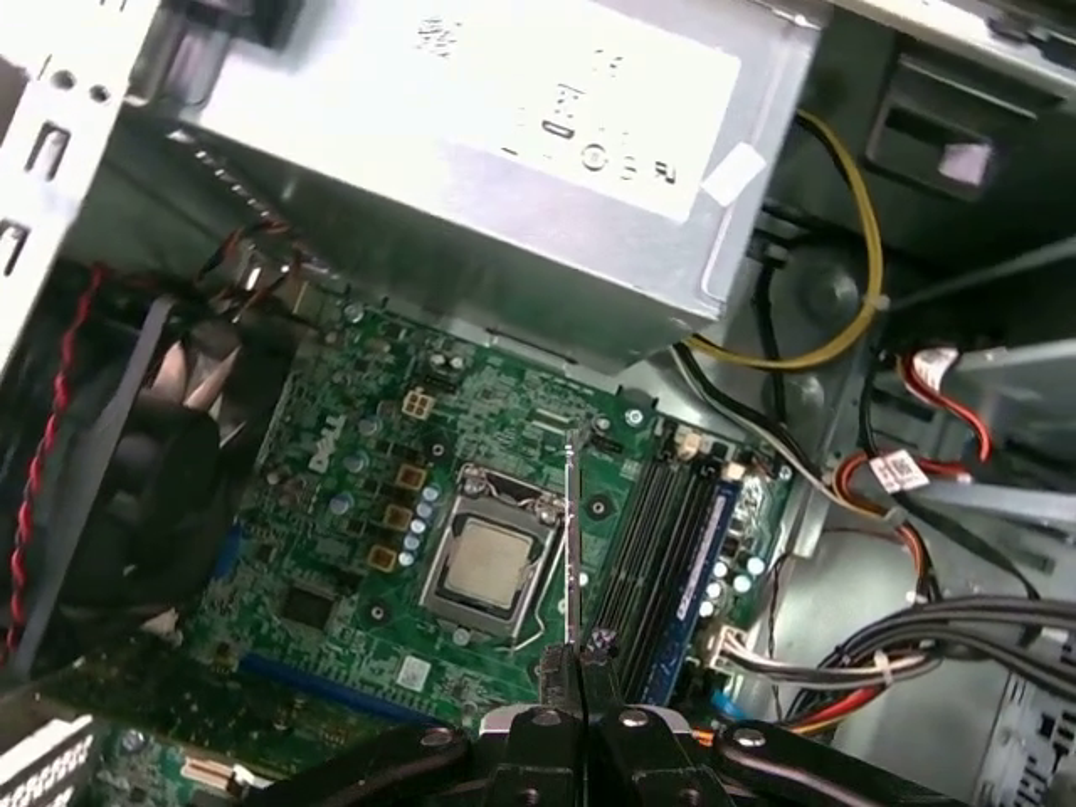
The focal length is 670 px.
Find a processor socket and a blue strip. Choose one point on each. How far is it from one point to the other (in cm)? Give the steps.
Processor socket: at (501, 530), depth ≈ 28.8 cm
Blue strip: at (256, 664), depth ≈ 27.7 cm
Difference in the image plane ≈ 11.6 cm
Depth difference = 28.8 - 27.7 = 1.1 cm
Distance = √(difference in the image plane² + depth difference²) = √(11.6² + 1.1²) = 11.7 cm
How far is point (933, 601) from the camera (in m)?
0.250
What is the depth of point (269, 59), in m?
0.154
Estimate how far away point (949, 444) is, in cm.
31.0
